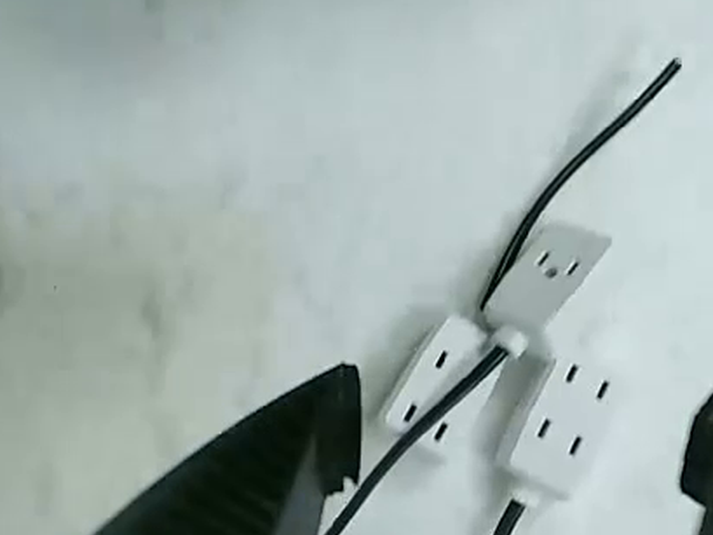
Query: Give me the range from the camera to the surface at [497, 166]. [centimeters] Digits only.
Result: 29.6
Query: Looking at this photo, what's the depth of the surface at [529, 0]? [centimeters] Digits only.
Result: 30.6
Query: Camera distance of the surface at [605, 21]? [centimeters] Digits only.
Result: 30.5
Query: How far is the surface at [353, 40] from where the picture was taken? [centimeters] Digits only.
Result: 30.4
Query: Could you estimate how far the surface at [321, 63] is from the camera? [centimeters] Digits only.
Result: 30.3
